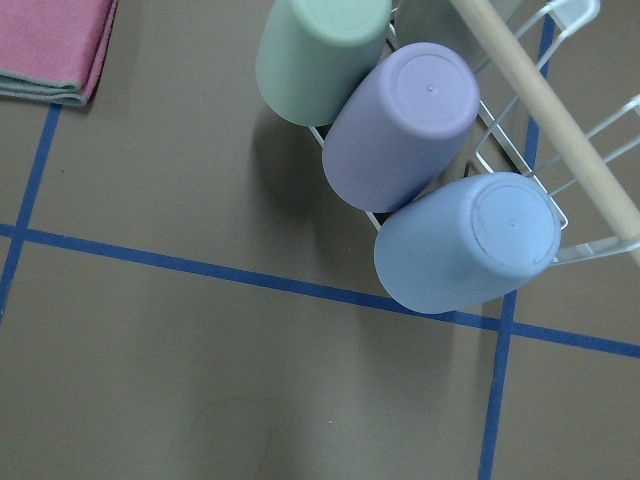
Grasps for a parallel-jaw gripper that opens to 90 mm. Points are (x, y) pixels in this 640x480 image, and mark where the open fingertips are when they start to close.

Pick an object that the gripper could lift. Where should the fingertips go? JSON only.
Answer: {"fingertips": [[432, 171], [496, 317]]}

